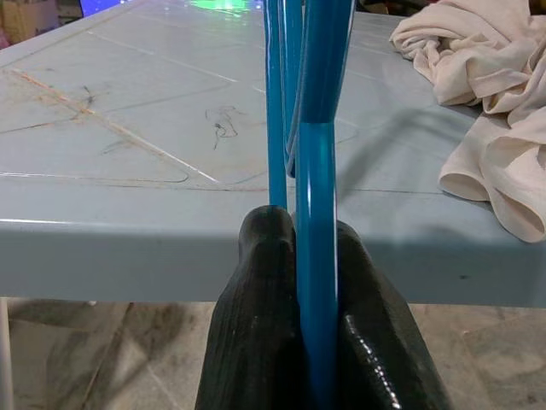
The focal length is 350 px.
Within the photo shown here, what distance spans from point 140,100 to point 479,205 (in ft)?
0.759

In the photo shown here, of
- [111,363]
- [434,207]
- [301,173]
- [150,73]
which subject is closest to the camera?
[301,173]

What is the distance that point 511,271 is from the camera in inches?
5.85

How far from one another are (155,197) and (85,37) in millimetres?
327

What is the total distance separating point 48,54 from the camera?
1.051 feet

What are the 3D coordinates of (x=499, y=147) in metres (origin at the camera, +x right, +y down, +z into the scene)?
(0.108, -0.027, 0.165)

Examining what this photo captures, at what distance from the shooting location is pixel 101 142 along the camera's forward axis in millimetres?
198

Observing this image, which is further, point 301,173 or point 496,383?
point 496,383

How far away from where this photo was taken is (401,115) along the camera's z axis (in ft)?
0.853

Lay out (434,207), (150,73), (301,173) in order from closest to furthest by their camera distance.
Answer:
(301,173) < (434,207) < (150,73)

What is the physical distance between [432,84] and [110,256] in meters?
0.324

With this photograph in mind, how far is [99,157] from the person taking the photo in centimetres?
18.3

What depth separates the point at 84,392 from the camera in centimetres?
77.1

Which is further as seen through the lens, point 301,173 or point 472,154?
point 472,154

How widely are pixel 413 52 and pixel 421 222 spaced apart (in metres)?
0.320

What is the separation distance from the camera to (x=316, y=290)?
5.8 cm

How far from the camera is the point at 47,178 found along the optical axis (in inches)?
6.45

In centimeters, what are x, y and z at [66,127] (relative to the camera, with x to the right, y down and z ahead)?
(-12.7, -4.7, 20.9)

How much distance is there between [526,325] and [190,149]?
1240 mm

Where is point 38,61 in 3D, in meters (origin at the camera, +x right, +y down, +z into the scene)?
(-0.208, -0.126, 0.302)

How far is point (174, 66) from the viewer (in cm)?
32.2

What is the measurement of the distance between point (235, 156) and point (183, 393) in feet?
2.521

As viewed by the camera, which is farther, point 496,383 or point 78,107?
point 496,383
